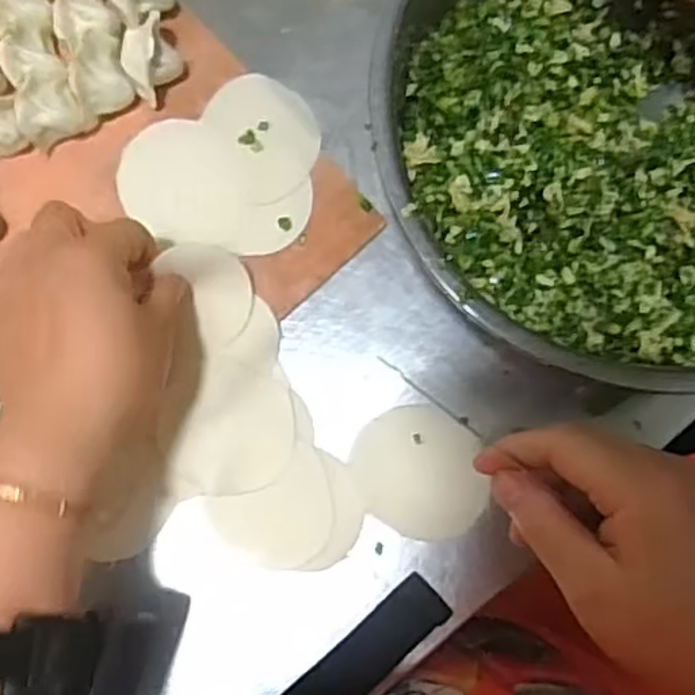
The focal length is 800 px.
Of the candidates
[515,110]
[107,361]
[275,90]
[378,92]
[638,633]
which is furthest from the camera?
[275,90]

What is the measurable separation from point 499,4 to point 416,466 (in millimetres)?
261

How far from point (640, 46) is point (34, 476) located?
1.325 ft

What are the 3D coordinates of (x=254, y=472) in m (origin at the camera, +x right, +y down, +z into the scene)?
(-0.054, 0.072, 0.447)

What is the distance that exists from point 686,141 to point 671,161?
0.018m

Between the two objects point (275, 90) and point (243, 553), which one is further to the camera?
point (275, 90)

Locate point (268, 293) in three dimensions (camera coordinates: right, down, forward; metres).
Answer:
(-0.046, -0.030, 0.465)

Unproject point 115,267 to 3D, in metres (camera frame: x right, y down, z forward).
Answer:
(-0.108, -0.036, 0.369)

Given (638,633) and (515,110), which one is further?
(515,110)

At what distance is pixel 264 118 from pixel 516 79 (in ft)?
0.478

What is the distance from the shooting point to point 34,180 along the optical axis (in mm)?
468

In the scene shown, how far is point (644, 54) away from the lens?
1.585 feet

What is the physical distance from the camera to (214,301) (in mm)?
450

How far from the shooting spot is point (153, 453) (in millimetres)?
435

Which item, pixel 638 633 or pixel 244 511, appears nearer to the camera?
pixel 638 633

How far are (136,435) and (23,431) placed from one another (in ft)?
0.360

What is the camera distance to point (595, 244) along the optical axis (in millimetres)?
449

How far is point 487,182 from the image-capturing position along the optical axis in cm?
42.9

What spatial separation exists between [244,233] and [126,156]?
82 millimetres

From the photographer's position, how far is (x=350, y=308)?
469 mm

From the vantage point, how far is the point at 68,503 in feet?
1.053

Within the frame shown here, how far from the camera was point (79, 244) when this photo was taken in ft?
1.217

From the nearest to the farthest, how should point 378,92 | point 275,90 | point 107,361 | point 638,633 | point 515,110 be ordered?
point 638,633, point 107,361, point 378,92, point 515,110, point 275,90
